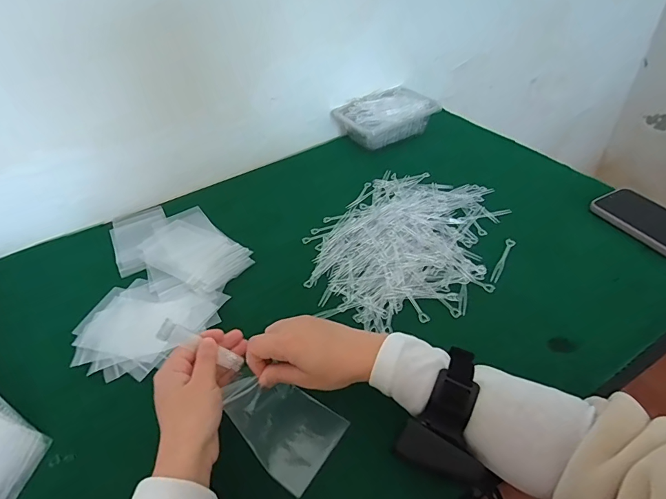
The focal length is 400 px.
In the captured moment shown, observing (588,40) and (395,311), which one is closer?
(395,311)

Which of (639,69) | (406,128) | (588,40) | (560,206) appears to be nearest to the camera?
(560,206)

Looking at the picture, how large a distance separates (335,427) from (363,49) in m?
0.682

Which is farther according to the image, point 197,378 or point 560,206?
point 560,206

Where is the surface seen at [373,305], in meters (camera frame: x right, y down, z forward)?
(0.049, 0.068, 0.497)

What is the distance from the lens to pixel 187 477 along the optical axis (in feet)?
1.028

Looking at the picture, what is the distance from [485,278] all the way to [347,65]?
503 mm

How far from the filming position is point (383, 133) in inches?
28.62

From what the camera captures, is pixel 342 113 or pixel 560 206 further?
pixel 342 113

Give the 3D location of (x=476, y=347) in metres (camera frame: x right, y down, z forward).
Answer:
(0.159, 0.109, 0.456)

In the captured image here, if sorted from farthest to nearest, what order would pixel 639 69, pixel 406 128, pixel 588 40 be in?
pixel 639 69 → pixel 588 40 → pixel 406 128

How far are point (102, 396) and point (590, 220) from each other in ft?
2.790

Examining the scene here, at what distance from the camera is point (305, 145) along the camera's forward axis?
0.813m

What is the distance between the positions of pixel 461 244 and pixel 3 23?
0.878m

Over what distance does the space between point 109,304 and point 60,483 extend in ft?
1.073

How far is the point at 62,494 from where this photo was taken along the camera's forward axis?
2.021 ft

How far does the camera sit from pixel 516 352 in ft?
1.470

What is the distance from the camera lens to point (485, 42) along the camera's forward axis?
0.973 m

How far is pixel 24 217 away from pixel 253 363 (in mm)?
662

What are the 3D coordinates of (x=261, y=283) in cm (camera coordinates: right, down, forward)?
(-9.6, 4.5, 54.1)

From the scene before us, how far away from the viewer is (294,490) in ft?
1.174

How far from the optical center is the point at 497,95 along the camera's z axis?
106.8cm

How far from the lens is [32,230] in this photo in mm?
744
